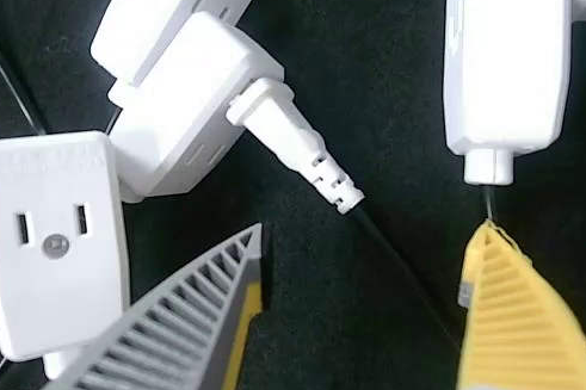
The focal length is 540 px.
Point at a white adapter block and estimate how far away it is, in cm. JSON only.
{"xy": [510, 32], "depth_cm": 10.6}
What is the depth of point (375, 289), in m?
0.14
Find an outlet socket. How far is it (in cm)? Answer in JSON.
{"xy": [45, 235], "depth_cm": 12.0}
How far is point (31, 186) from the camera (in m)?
0.12
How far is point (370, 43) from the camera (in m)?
0.15
